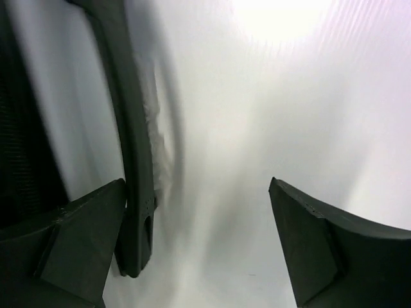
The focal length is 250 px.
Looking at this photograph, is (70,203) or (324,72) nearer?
(70,203)

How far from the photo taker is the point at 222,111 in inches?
7.83

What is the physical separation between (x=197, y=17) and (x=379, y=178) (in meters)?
0.177

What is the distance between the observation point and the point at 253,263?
241mm

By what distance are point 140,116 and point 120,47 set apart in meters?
0.037

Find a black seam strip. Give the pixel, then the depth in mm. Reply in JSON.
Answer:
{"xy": [132, 128], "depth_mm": 131}

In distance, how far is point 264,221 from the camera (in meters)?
0.222

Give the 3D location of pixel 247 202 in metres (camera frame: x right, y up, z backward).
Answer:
(0.035, -0.042, -0.220)

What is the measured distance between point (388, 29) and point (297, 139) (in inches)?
3.42

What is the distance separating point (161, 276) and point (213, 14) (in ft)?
0.872

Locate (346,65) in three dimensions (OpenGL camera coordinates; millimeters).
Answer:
(92, 59, -165)

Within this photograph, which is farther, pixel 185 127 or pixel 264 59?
pixel 185 127

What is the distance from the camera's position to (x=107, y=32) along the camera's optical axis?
11.2 centimetres

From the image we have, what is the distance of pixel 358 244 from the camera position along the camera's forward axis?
63 millimetres

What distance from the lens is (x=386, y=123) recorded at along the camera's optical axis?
17.0cm

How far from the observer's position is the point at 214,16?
0.177 meters

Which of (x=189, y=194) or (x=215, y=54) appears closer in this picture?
(x=215, y=54)

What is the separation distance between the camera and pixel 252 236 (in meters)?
0.231
